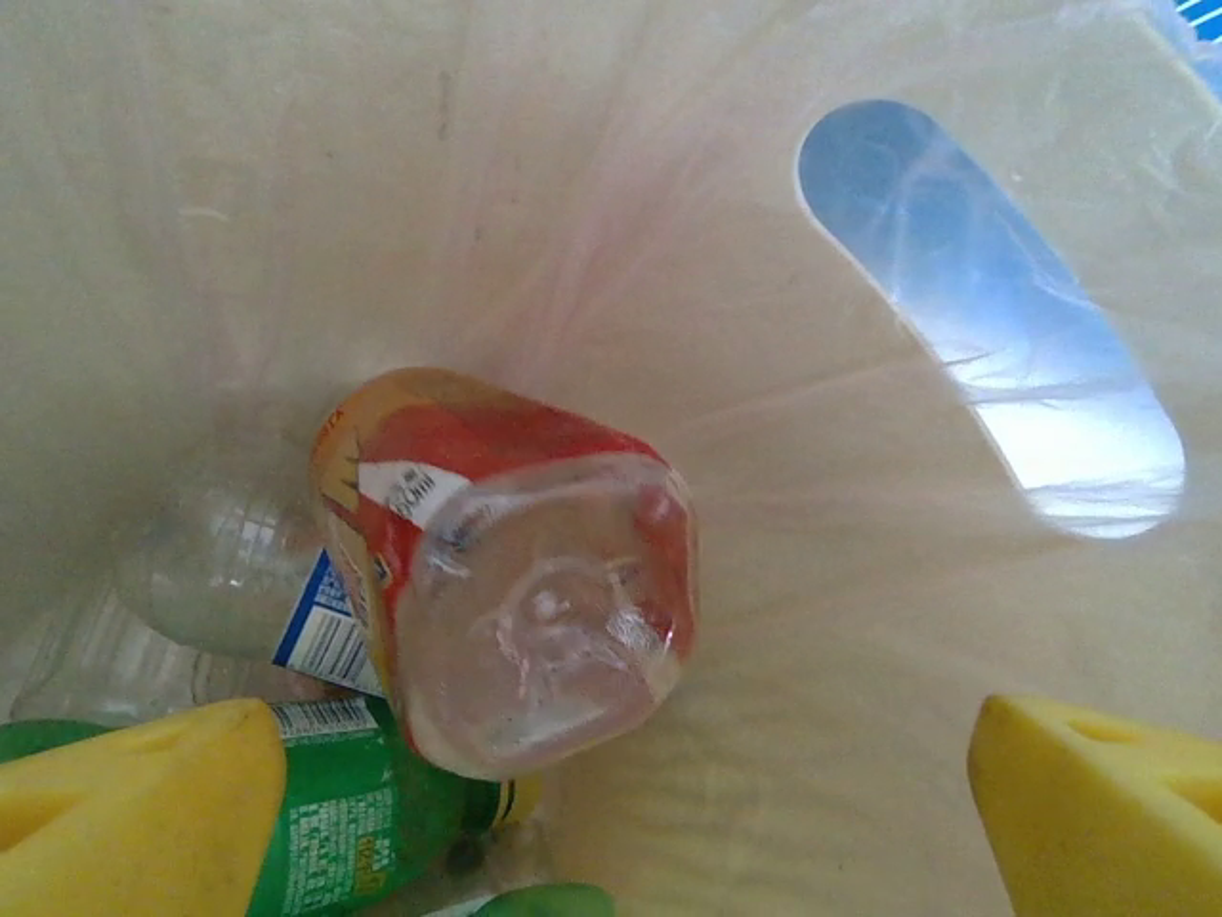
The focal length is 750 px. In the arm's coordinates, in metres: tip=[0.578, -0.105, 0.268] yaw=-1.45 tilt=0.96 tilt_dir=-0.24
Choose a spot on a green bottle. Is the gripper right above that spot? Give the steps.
Green bottle: at (371, 812)
Going straight down, the gripper lands at: (507, 755)
Error right in the picture ≈ -0.009 m
Error up in the picture ≈ -0.011 m
Picture right, in the arm's axes = (cos(yaw), sin(yaw)) = (cos(-1.45), sin(-1.45)) = (0.121, -0.993)
Picture up, in the arm's axes = (-sin(yaw), cos(yaw)) = (0.993, 0.121)
Move = error right · picture right + error up · picture up = -0.009 · (0.121, -0.993) + (-0.011) · (0.993, 0.121) = (-0.012, 0.008) m
Goal = tip + move = (0.578, -0.105) + (-0.012, 0.008) = (0.566, -0.097) m
Distance to move = √((-0.012)² + 0.008²) = 0.014 m
Lined up (within 0.02 m)? 0.014 < 0.02, so yes
